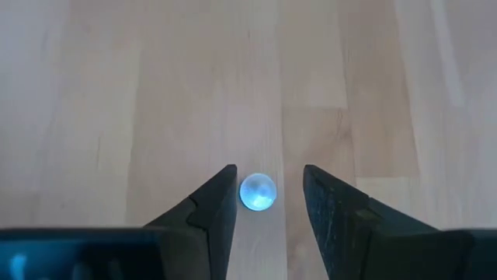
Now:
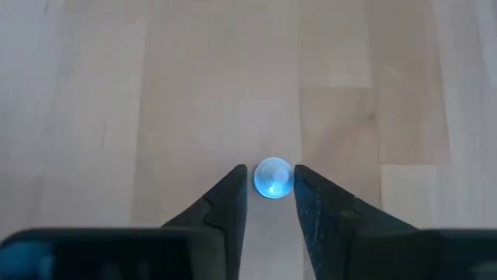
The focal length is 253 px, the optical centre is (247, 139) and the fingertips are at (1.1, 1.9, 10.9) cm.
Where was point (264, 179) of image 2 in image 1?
[249, 193]
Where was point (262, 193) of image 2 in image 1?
[247, 205]
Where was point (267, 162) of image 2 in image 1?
[251, 177]
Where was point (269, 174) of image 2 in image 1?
[254, 188]
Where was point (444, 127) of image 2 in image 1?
[412, 143]
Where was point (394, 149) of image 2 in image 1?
[368, 163]
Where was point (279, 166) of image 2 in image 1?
[262, 181]
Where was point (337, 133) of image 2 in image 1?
[315, 149]
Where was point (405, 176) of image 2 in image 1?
[379, 188]
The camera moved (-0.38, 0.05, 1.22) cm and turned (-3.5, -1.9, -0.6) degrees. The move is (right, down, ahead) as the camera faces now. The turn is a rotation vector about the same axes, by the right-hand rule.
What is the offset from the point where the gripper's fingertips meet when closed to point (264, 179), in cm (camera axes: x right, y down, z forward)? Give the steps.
Same point in image 1: (249, 193)
Lens distortion: small
Corrected for the turn = (249, 193) rotated by (3.5, 1.9, 0.6) degrees = (257, 177)
Disparity in x = 257 - 264 = -7 px, too small to triangulate
Depth by eye ≈ 12.8 cm
Right of the camera = (x - centre x) × depth / focal length = (264 - 247) × 12.8 / 253 = 0.9 cm
Down from the camera = (y - centre y) × depth / focal length = (179 - 139) × 12.8 / 253 = 2.0 cm
Offset = (right, down, depth) - fingertips = (0.9, 2.0, 12.8) - (1.1, 1.9, 10.9) = (-0.2, 0.1, 1.9) cm
Between the fingers? no
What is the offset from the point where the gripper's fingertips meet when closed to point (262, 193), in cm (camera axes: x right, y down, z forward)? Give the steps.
Same point in image 1: (247, 205)
Lens distortion: small
Corrected for the turn = (247, 205) rotated by (3.5, 1.9, 0.6) degrees = (255, 189)
Disparity in x = 255 - 262 = -7 px, too small to triangulate
Depth by eye ≈ 13.0 cm
Right of the camera = (x - centre x) × depth / focal length = (262 - 247) × 13.0 / 253 = 0.8 cm
Down from the camera = (y - centre y) × depth / focal length = (193 - 139) × 13.0 / 253 = 2.8 cm
Offset = (right, down, depth) - fingertips = (0.8, 2.8, 13.0) - (1.1, 1.9, 10.9) = (-0.3, 0.9, 2.1) cm
Between the fingers? no
